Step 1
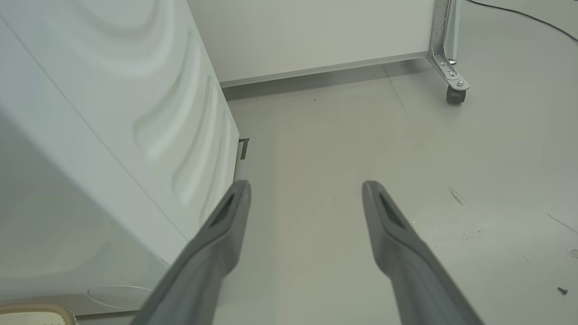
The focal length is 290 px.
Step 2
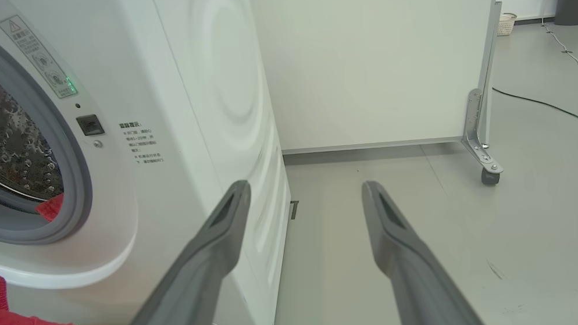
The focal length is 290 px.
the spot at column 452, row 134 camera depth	93 cm
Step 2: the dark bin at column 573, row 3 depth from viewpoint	241 cm
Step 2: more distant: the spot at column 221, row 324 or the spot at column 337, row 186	The spot at column 337, row 186
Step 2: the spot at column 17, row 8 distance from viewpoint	24 cm
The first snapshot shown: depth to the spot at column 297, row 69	87 cm
